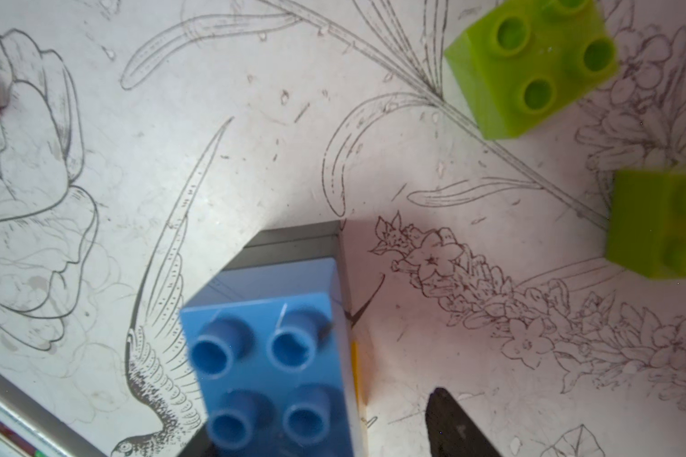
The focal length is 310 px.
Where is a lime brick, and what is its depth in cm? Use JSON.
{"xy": [533, 55], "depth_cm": 8.1}
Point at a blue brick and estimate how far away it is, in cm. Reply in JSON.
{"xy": [265, 325], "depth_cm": 6.1}
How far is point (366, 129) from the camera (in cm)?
10.7
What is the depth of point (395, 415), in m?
0.134
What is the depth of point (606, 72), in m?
0.078
